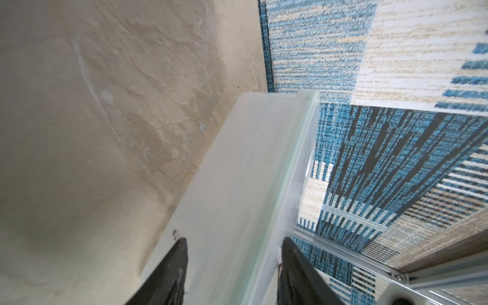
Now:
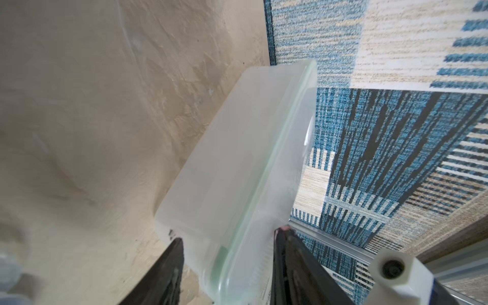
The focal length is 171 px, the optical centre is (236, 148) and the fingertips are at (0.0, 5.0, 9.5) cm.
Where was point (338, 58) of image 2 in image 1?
[338, 74]
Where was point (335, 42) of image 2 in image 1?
[336, 59]
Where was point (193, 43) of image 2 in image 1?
[179, 80]
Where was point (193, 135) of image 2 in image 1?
[183, 178]
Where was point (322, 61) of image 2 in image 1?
[322, 77]
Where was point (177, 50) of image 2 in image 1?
[161, 91]
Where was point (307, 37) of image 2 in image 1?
[306, 52]
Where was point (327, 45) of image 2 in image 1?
[327, 61]
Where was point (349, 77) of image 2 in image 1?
[349, 94]
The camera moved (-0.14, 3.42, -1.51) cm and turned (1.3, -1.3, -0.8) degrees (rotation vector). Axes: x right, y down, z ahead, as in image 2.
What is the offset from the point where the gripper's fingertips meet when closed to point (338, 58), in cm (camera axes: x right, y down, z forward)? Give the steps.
In image 1: (338, 74)
Lens distortion: small
Without the rotation = (338, 74) rotated by (-1.3, 1.3, 0.8) degrees = (343, 79)
Parallax in y = 79 - 58 = 21 px
Pixels from centre = 79 - 148 = -69 px
Depth = (focal length * move down - pixels from centre * move ahead) / parallax = (171 * 3.42 - (-69) * (-1.51)) / 21 = (584.82 - 104.19) / 21 = 480.63 / 21 = 22.9 cm
Right of the camera: about 13.7 cm
Down from the camera: about -11.3 cm
Offset = (right, down, depth) - fingertips = (13.7, -11.3, 22.9) - (0.0, 5.0, 9.5) = (13.7, -16.3, 13.4) cm
Would the fingertips close on that exact spot? no
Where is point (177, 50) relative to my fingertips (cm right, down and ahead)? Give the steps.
In image 1: (161, 91)
Lens distortion: small
Without the rotation = (161, 91) rotated by (-1.3, 1.3, 0.8) degrees = (167, 95)
Parallax in y = 95 - 50 = 45 px
Pixels from centre = 95 - 148 = -53 px
Depth = (focal length * move down - pixels from centre * move ahead) / parallax = (171 * 3.42 - (-53) * (-1.51)) / 45 = (584.82 - 80.03) / 45 = 504.79 / 45 = 11.2 cm
Right of the camera: about -3.8 cm
Down from the camera: about -6.0 cm
Offset = (right, down, depth) - fingertips = (-3.8, -6.0, 11.2) - (0.0, 5.0, 9.5) = (-3.8, -11.0, 1.7) cm
Would the fingertips close on that exact spot? no
